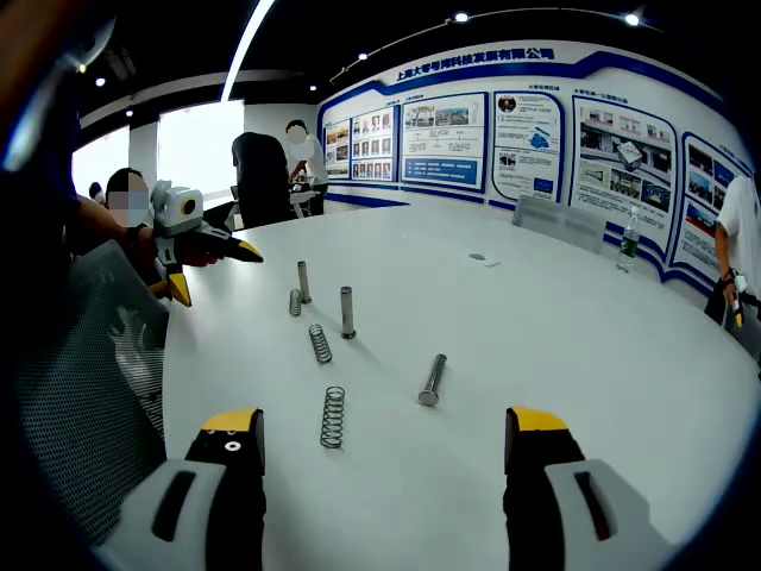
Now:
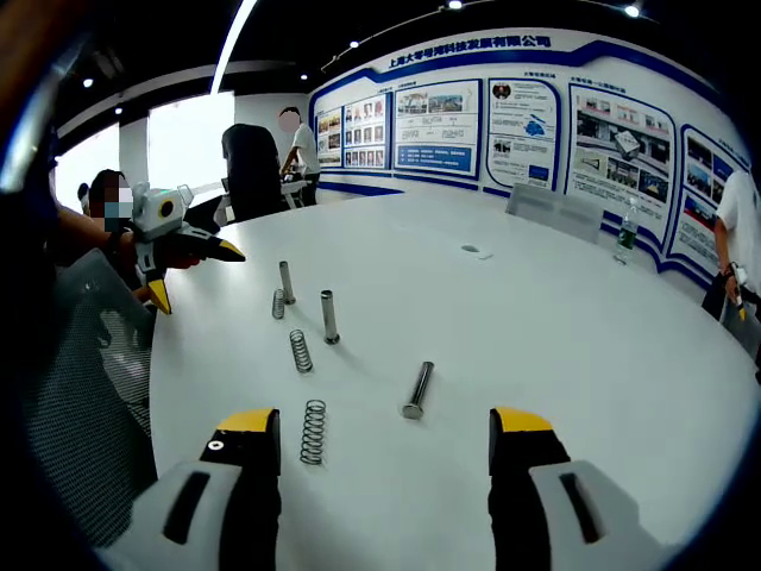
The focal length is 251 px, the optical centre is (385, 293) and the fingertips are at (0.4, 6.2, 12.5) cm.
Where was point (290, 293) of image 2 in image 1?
[307, 292]
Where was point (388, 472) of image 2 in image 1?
[405, 456]
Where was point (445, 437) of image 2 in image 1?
[458, 424]
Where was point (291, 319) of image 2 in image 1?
[308, 316]
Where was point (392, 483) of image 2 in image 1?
[410, 466]
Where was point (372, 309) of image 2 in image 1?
[386, 309]
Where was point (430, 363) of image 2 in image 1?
[443, 356]
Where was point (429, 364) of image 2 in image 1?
[442, 357]
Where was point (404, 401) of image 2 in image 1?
[420, 389]
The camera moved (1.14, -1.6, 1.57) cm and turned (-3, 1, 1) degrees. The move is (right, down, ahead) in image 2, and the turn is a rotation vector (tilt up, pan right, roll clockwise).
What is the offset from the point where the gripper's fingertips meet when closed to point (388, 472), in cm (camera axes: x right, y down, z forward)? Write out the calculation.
Same point in image 1: (405, 456)
Lens distortion: too large to triangulate
Depth by eye ≈ 13.9 cm
Right of the camera ≈ 0.2 cm
Down from the camera ≈ 12.2 cm
From the fingertips = (right, down, depth) - fingertips = (0.2, 12.2, 13.9) - (0.4, 6.2, 12.5) = (-0.2, 6.0, 1.4) cm
Between the fingers? no
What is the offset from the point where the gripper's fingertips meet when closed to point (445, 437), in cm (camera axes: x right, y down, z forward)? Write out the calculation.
Same point in image 1: (458, 424)
Lens distortion: too large to triangulate
Depth by eye ≈ 16.4 cm
Right of the camera ≈ 4.6 cm
Down from the camera ≈ 10.9 cm
From the fingertips = (right, down, depth) - fingertips = (4.6, 10.9, 16.4) - (0.4, 6.2, 12.5) = (4.2, 4.7, 3.9) cm
Between the fingers? no
